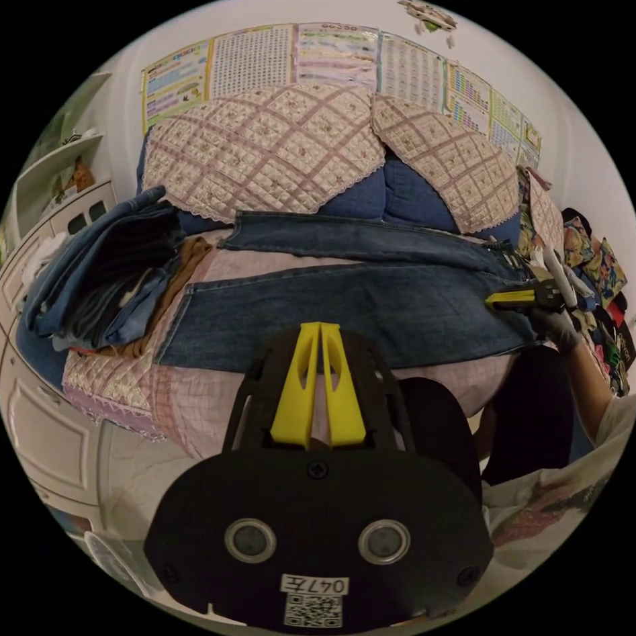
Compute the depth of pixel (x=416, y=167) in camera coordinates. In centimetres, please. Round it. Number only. 99
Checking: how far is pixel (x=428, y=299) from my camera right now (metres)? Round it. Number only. 0.67
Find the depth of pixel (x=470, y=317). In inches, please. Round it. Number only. 24
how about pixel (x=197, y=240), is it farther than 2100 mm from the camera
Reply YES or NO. NO
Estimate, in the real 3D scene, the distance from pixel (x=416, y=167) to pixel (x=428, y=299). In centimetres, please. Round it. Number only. 108
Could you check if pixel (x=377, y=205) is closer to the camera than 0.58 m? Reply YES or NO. NO
